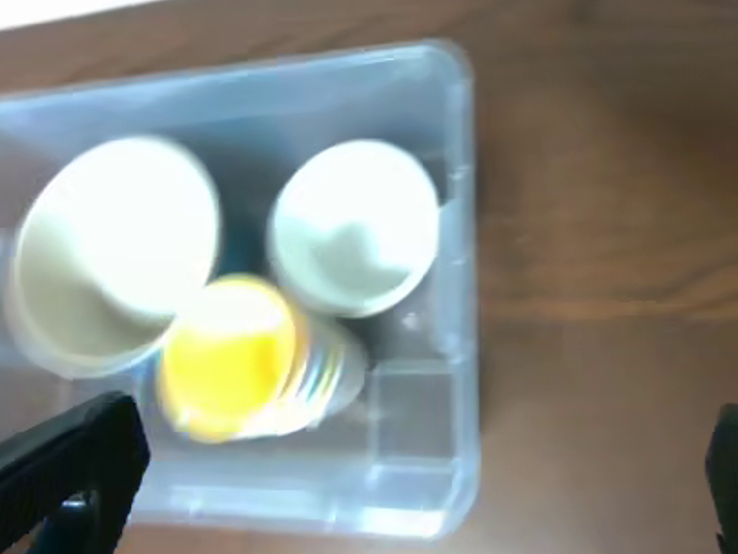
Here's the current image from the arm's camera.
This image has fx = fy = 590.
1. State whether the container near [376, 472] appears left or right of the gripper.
left
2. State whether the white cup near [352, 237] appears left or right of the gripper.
left
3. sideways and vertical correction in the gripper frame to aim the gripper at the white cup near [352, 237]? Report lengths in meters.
left: 0.052 m, down: 0.121 m
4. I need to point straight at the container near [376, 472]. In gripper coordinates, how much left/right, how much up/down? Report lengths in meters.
left: 0.032 m, down: 0.266 m
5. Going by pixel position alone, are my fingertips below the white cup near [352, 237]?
yes
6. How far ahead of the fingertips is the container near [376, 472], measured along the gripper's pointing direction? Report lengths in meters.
about 0.246 m
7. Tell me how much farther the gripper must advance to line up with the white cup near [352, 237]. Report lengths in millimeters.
about 340 mm
